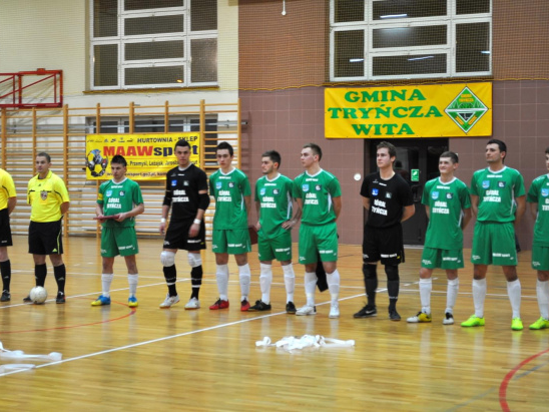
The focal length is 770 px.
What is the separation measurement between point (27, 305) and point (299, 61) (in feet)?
35.6

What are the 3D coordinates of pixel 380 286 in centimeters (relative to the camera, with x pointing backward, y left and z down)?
(-1101, -151, 114)

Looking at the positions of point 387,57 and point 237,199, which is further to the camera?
point 387,57

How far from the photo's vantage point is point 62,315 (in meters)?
8.40

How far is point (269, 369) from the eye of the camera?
5836 millimetres

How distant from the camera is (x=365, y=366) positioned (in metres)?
5.95

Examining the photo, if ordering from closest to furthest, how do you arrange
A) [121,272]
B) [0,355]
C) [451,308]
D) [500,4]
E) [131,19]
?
[0,355] → [451,308] → [121,272] → [500,4] → [131,19]

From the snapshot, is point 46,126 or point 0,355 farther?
point 46,126

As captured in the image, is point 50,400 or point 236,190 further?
point 236,190

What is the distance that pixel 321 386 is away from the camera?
17.4ft

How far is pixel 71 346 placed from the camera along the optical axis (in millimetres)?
6703

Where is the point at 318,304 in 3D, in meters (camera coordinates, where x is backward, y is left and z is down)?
(-9.26, -0.52, 1.18)

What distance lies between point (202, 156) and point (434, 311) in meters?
11.1

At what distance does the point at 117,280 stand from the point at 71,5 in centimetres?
1115

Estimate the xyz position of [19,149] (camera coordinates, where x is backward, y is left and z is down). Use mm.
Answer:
(-20719, 6879, -1514)

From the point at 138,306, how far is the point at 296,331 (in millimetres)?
2459

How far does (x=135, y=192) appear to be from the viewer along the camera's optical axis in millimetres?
9087

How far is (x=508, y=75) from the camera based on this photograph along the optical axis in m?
16.7

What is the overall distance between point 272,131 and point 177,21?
390 centimetres

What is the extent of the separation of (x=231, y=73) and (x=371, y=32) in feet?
11.7

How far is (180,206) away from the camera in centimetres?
873

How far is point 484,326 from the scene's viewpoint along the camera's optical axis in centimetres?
777

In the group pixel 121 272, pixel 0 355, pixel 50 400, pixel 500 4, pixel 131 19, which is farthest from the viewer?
pixel 131 19
